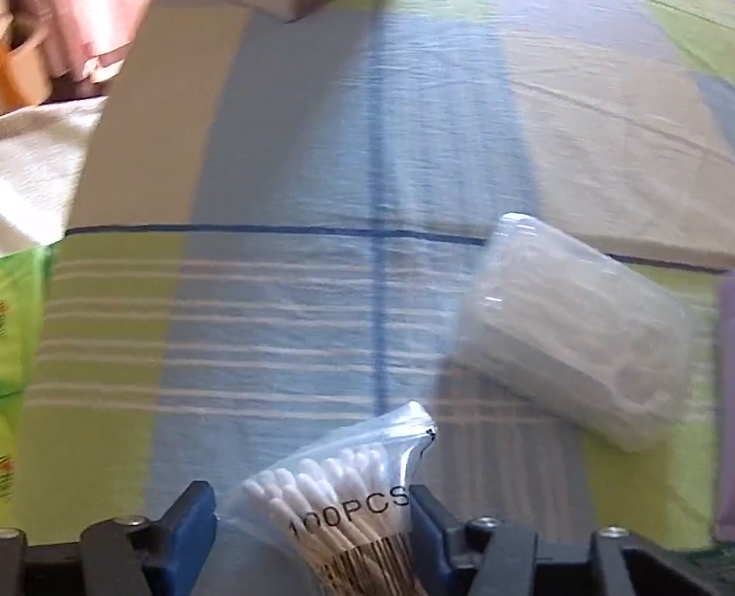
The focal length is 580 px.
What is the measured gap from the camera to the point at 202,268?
8.43 inches

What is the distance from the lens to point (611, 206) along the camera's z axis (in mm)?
256

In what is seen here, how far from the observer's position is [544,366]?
185 millimetres

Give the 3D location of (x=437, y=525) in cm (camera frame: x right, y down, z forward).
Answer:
(1.5, 4.6, 11.2)

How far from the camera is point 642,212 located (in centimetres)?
25.7

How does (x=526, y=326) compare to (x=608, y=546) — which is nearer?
(x=608, y=546)

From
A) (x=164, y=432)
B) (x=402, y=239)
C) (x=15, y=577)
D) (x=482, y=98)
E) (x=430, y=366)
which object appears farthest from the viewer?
(x=482, y=98)

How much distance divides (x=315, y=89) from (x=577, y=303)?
165 millimetres

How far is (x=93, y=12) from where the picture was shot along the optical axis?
130.6cm

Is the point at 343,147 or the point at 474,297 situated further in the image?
the point at 343,147

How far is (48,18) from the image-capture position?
122.1 centimetres

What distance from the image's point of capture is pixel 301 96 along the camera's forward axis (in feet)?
0.892

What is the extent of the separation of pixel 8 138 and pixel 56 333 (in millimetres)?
595

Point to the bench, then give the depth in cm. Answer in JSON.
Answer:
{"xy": [292, 189], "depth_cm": 23.9}

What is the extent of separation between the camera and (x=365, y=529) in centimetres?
13.2

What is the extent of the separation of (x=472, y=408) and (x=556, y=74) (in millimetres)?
218

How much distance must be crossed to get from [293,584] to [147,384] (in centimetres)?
8.4

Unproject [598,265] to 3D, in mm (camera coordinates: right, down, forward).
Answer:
(86, -13, 205)
